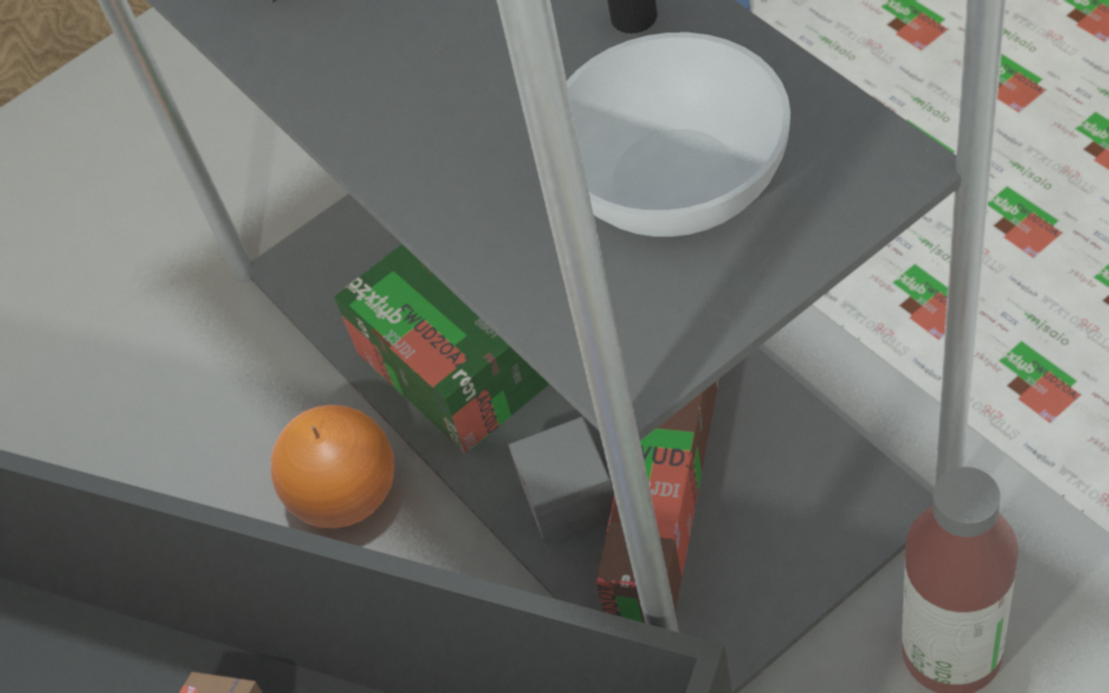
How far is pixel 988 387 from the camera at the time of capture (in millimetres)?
2099

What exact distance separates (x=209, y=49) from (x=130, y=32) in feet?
0.459

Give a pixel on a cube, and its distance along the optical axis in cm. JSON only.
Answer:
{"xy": [563, 480], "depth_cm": 96.2}

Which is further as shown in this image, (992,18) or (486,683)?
(486,683)

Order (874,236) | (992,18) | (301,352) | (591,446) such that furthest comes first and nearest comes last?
(301,352) → (591,446) → (874,236) → (992,18)

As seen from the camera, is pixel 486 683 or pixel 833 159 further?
pixel 486 683

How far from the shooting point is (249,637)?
963mm

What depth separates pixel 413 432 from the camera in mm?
1050

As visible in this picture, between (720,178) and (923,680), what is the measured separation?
327 mm

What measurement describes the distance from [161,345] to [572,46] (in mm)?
440

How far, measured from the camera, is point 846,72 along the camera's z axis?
2.427 meters

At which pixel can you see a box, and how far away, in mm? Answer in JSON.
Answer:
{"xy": [436, 349], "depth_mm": 1005}

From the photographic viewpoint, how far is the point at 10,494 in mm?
906

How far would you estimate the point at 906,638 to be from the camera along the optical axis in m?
0.899

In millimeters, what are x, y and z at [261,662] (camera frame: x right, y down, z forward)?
(-167, 180, 980)

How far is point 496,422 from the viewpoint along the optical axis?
103.8 centimetres

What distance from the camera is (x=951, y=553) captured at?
2.642 feet

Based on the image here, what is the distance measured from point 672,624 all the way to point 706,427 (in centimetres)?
22.6

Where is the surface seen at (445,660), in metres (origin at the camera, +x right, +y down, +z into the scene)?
(-0.056, 0.161, 0.880)
